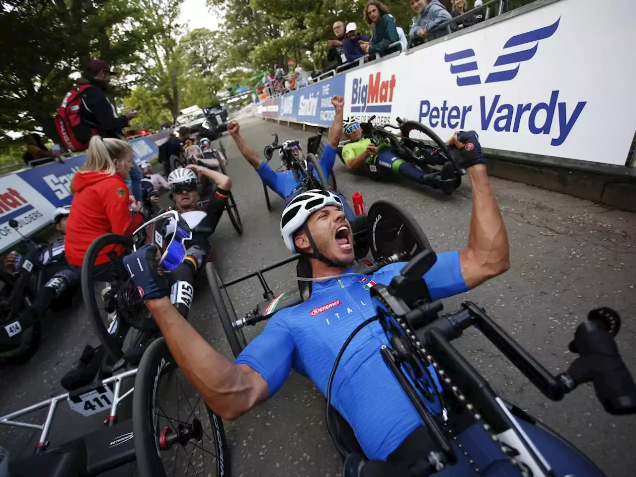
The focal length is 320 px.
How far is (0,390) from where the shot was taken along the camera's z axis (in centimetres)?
310

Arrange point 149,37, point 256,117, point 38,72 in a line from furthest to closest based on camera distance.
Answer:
1. point 256,117
2. point 149,37
3. point 38,72

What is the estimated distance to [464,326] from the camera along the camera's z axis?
1.16 meters

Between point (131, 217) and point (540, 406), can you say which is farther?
point (131, 217)

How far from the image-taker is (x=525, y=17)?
3.53 m

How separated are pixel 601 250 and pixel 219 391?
3.15 m

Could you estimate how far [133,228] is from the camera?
3.69 meters

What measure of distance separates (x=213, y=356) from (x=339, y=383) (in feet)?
1.98

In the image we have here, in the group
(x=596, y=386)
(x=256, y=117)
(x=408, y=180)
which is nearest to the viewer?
(x=596, y=386)

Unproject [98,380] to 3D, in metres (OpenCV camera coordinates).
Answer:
(-1.57, 1.01, 2.29)

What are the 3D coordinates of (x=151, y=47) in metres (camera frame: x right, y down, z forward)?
(-12.08, -13.85, 23.39)

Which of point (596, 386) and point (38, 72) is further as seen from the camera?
point (38, 72)

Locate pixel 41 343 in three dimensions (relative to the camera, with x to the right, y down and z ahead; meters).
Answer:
(-3.15, 1.19, 3.66)

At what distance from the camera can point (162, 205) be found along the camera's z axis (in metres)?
7.85

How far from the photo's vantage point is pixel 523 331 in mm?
2186

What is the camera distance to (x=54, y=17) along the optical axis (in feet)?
33.8

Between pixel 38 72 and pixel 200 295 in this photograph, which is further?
pixel 38 72

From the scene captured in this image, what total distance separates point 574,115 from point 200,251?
4.17m

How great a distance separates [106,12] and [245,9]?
25113 millimetres

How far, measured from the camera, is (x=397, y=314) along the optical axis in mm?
1148

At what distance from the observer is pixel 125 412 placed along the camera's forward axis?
7.85 feet

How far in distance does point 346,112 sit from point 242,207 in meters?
3.80

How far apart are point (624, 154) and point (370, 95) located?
4.89m
